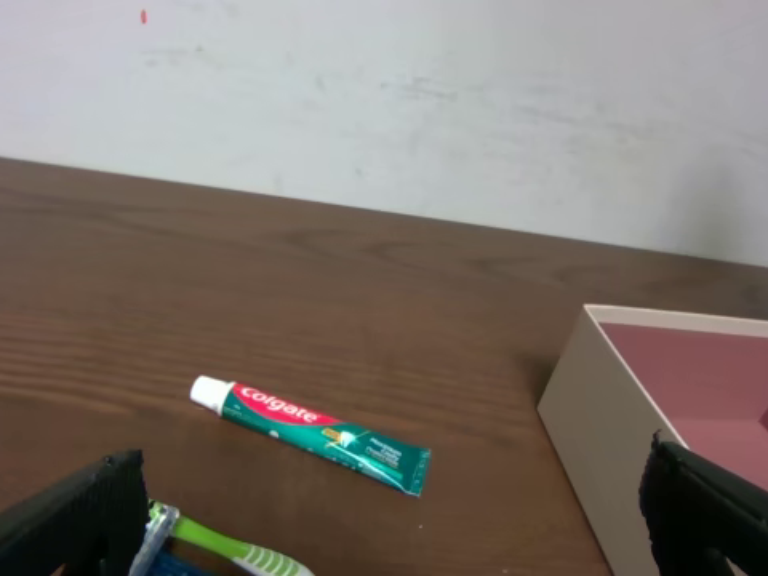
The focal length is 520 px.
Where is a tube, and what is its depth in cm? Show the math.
Position in the image: (340, 440)
Edge pixels: (190, 391), (424, 474)
Apparent span = √((424 - 190)² + (474 - 391)²) = 248 px
Real span ≈ 14.6 cm
Distance from the camera = focal length · real span / apparent span = 520 · 14.6 / 248 = 30.6 cm
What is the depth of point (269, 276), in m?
0.458
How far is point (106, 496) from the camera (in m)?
0.082
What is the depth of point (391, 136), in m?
0.567
